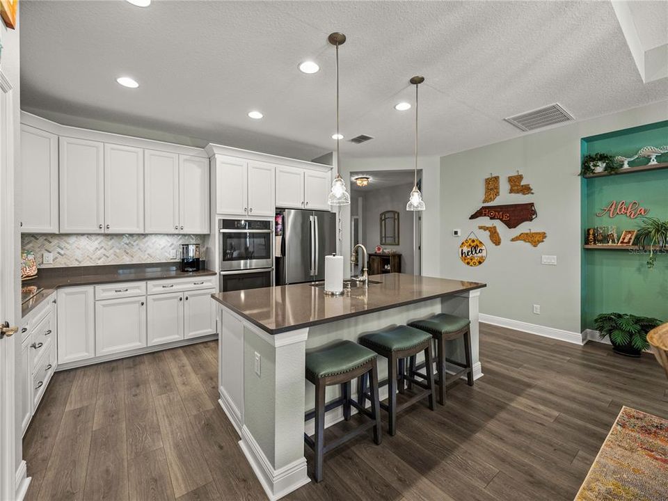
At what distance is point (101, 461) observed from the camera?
73.0 inches

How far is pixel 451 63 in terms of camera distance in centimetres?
248

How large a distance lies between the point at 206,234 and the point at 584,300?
16.8 feet

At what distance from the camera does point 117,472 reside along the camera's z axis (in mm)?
1771

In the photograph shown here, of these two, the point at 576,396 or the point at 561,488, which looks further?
the point at 576,396

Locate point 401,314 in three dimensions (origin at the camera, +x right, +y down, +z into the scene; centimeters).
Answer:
(60, 57, 271)

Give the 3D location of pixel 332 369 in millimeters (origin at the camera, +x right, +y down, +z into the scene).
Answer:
(-10, 694, 1768)

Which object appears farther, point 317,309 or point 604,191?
point 604,191

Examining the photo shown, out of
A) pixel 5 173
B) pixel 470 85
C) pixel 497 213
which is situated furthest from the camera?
pixel 497 213

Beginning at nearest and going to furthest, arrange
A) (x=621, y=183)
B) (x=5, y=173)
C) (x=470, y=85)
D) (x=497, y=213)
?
(x=5, y=173) → (x=470, y=85) → (x=621, y=183) → (x=497, y=213)

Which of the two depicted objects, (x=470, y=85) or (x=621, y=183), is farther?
(x=621, y=183)

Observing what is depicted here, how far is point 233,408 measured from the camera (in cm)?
225

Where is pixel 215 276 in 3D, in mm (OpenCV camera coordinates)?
(-1530, 337, 3918)

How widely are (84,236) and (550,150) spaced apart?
5964mm

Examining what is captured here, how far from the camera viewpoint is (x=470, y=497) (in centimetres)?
161

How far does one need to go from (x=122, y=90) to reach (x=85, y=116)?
1061 millimetres

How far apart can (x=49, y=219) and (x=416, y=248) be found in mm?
5007

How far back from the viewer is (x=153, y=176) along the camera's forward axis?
12.3ft

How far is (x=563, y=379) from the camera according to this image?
291 centimetres

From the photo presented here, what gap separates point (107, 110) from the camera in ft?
11.0

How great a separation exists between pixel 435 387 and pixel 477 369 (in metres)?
0.56

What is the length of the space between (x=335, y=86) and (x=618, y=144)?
3.57 m

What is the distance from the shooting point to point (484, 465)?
6.00 ft
